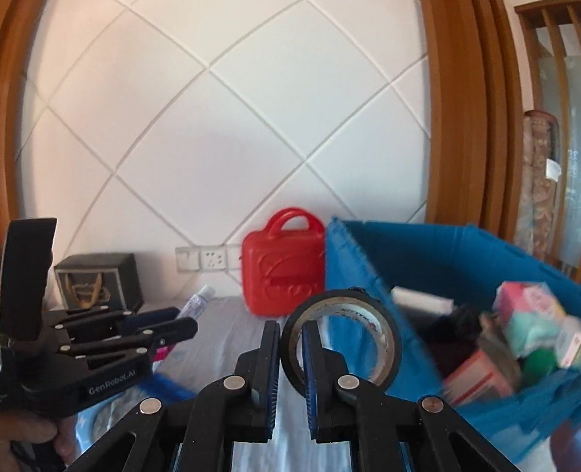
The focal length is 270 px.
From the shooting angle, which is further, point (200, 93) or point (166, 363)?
point (200, 93)

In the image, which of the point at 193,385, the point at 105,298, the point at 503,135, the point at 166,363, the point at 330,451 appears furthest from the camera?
the point at 503,135

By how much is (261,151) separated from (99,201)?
547mm

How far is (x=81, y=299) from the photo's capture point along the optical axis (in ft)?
2.21

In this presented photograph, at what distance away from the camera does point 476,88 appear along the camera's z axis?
702 mm

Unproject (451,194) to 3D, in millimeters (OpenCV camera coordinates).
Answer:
(555, -153, 826)

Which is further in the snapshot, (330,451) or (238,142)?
(238,142)

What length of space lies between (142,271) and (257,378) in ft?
2.88

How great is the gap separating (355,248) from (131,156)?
0.71 meters

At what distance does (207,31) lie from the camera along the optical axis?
655 mm

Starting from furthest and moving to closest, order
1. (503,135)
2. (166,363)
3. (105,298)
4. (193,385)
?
(503,135) → (105,298) → (166,363) → (193,385)

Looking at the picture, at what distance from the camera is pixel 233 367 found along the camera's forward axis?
0.56m

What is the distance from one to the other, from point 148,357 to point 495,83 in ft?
3.98

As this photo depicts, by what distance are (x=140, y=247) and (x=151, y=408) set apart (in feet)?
2.82

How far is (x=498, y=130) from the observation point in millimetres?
749

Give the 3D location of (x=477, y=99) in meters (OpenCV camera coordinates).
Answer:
(0.649, -0.497, 0.714)

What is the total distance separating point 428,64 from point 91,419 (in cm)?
144.2

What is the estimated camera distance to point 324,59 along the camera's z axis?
0.75 metres

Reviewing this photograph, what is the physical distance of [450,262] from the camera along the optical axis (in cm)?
68.0

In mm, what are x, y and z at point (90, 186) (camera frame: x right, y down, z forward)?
(-645, -176, 707)

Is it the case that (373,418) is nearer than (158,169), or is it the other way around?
(373,418)

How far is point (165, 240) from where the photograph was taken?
808mm

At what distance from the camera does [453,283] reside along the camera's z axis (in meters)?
0.67
